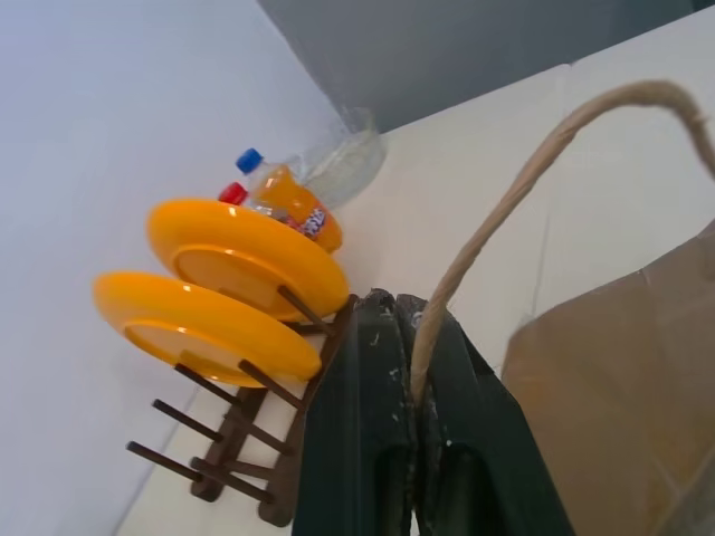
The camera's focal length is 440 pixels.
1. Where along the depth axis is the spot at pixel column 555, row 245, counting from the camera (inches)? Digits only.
14.3
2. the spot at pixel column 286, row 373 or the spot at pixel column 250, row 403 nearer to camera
spot at pixel column 286, row 373
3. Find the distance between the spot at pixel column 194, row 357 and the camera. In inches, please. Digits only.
14.1
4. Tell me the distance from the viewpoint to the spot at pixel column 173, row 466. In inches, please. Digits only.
15.2
